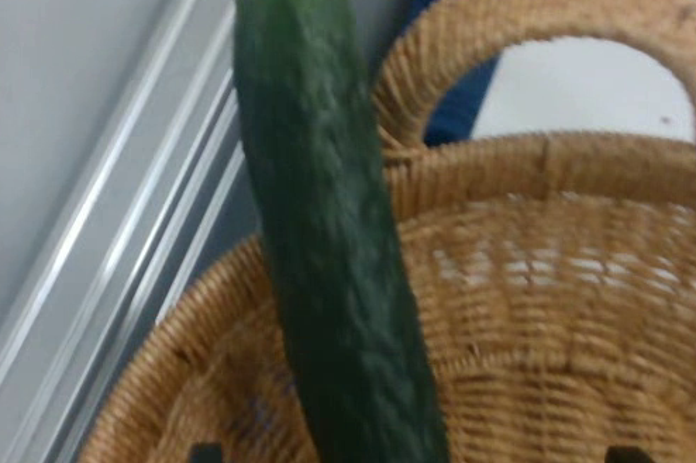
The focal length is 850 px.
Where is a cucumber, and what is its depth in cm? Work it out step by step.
Position in the image: (359, 332)
Opposite edges: (279, 307), (406, 279)
Size in pixels = √((406 − 279)² + (307 − 279)²) = 130 px
Real size ≈ 3.3 cm
Distance = focal length × real size / size in pixels = 850 × 3.3 / 130 = 21.6 cm
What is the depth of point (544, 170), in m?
0.265
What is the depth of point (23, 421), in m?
0.380
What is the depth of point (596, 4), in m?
0.224
